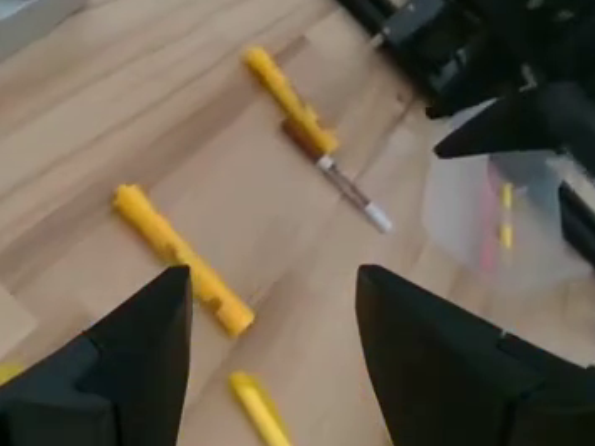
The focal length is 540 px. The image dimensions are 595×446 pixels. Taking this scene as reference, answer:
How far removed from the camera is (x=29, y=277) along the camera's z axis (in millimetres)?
289

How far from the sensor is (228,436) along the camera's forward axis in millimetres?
322

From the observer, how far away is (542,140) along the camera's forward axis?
14.15 inches

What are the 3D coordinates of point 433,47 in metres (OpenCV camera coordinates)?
(0.159, -0.209, 0.659)

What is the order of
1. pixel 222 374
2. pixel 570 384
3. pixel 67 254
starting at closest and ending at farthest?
pixel 570 384
pixel 67 254
pixel 222 374

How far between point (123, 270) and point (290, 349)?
0.128 m

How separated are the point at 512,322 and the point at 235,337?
1.057 feet

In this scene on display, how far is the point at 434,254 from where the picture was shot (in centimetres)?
53.5

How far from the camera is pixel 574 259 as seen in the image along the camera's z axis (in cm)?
71.2

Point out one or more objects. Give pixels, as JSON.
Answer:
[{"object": "yellow marker", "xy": [180, 257]}]

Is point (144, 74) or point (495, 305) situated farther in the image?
point (495, 305)

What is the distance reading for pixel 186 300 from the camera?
3.70 inches

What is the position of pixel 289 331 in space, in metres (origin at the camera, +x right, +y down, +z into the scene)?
(-0.007, 0.075, 0.386)

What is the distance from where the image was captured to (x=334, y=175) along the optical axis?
493mm

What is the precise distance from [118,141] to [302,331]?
18.8 cm

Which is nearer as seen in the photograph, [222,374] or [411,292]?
[411,292]

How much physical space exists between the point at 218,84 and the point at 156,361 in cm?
41.5

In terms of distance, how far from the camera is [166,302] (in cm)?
8.5
